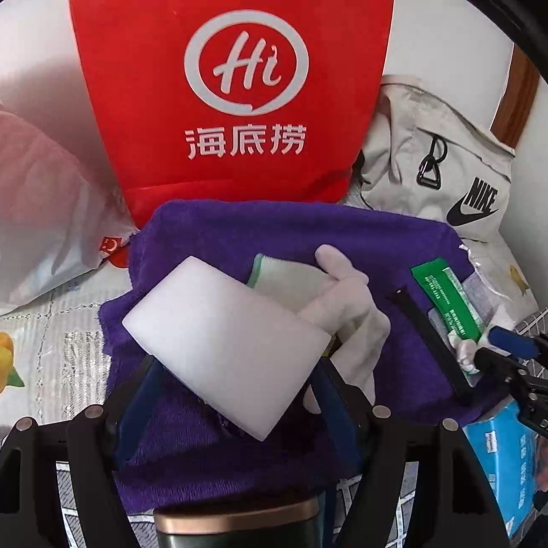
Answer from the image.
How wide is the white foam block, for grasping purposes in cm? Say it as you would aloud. Five centimetres.
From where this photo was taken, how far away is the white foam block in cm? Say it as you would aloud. Eleven centimetres.
